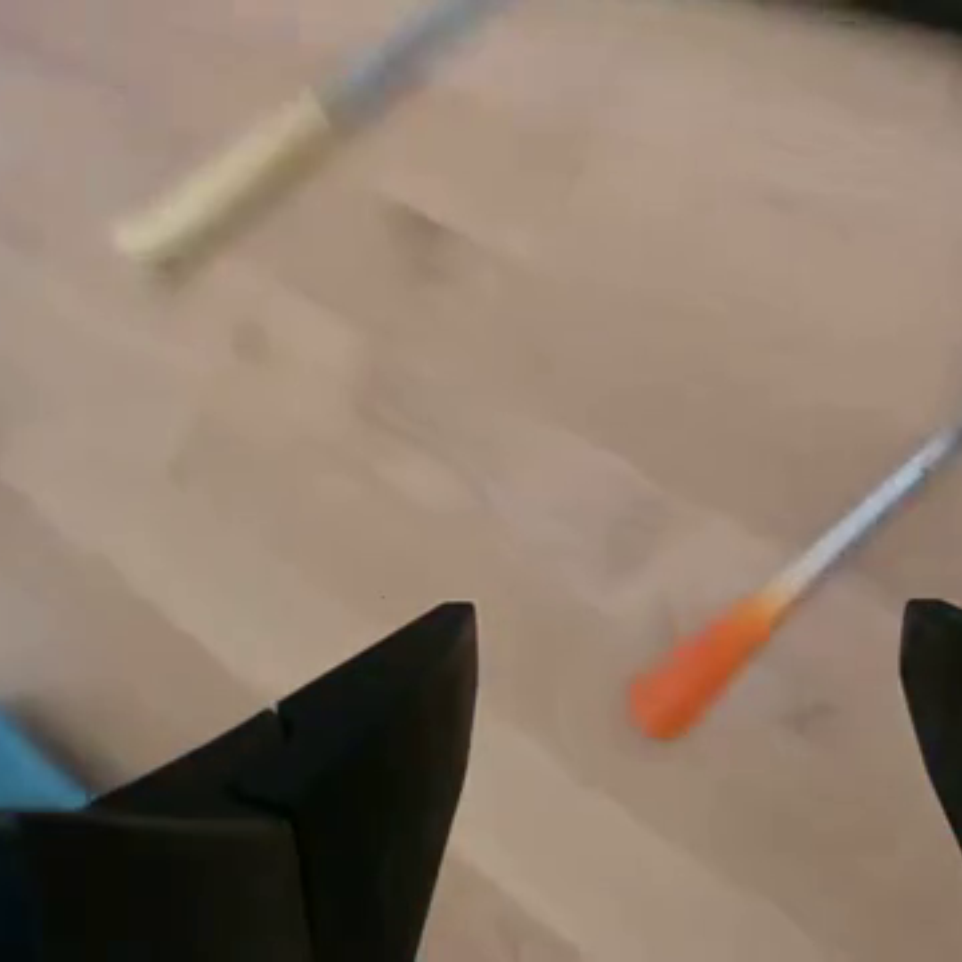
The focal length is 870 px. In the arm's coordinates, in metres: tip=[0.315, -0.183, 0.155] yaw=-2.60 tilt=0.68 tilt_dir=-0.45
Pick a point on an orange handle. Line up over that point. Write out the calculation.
Orange handle: at (709, 666)
Where the gripper would land: (857, 646)
Offset right in the picture ≈ -0.043 m
Offset up in the picture ≈ -0.006 m
Picture right, in the arm's axes = (cos(yaw), sin(yaw)) = (cos(-2.60), sin(-2.60)) = (-0.857, -0.516)
Picture up, in the arm's axes = (-sin(yaw), cos(yaw)) = (0.516, -0.857)
Move = offset right * picture right + offset up * picture up = -0.043 * (-0.857, -0.516) + (-0.006) * (0.516, -0.857) = (0.034, 0.027) m
Goal = tip + move = (0.315, -0.183) + (0.034, 0.027) = (0.349, -0.156) m
Distance to move = sqrt(0.034^2 + 0.027^2) = 0.043 m
Lined up before moving (within 0.02 m)? 0.043 >= 0.02, so no
